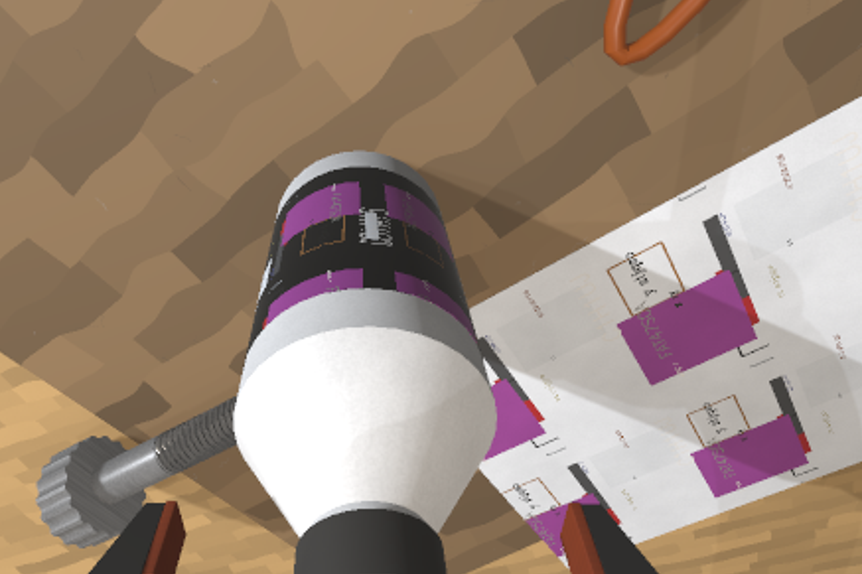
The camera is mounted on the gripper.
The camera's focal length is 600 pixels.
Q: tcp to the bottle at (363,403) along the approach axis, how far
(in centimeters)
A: 1.1 centimeters
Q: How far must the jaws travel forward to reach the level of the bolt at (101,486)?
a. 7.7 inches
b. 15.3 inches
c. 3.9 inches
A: c
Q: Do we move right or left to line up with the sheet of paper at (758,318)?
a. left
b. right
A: b
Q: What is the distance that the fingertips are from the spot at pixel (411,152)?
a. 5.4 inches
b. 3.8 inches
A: a
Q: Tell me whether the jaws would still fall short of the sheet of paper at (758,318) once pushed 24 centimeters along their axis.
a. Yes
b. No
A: b
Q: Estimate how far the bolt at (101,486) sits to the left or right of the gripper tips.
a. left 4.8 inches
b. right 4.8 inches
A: a
